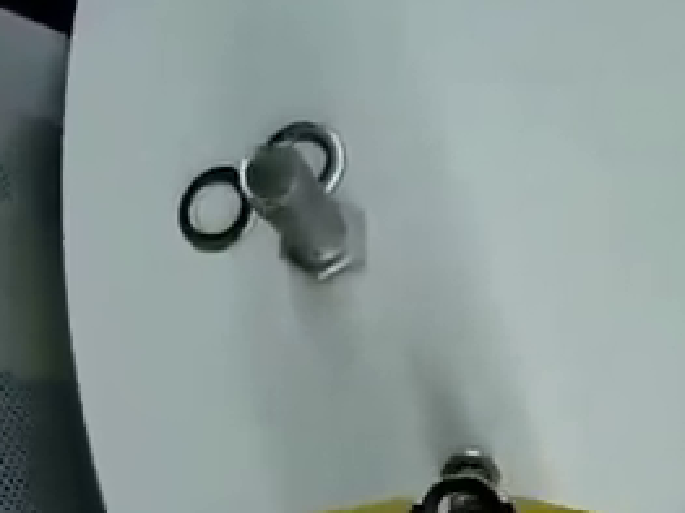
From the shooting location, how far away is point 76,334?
0.750ft

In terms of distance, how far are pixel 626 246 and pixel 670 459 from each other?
0.082m

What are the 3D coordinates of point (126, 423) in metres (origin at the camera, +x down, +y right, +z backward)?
(0.068, -0.093, -0.213)

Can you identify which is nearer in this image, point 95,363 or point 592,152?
point 592,152

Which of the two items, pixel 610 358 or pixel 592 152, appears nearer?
pixel 610 358

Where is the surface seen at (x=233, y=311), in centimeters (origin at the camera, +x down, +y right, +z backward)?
(2.1, -4.3, -21.3)

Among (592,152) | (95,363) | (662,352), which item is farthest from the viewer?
(95,363)

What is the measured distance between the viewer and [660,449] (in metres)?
0.164

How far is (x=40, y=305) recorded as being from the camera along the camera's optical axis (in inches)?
9.98

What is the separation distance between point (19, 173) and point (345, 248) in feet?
0.646

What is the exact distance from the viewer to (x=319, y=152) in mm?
221

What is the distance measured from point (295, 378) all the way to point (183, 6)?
20.1cm

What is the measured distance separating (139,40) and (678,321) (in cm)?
28.6

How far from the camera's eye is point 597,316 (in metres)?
0.181

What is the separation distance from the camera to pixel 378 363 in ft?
0.640

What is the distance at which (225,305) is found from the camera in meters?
0.214

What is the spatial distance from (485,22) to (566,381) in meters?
0.156

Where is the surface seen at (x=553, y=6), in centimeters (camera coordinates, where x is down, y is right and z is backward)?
(-11.4, 9.1, -21.8)

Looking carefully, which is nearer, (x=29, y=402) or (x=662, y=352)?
(x=662, y=352)

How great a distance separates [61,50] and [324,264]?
22.9 cm

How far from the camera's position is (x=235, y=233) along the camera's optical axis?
0.220 metres

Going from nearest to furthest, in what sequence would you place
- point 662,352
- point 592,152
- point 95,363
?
point 662,352 → point 592,152 → point 95,363

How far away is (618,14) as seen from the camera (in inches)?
8.29
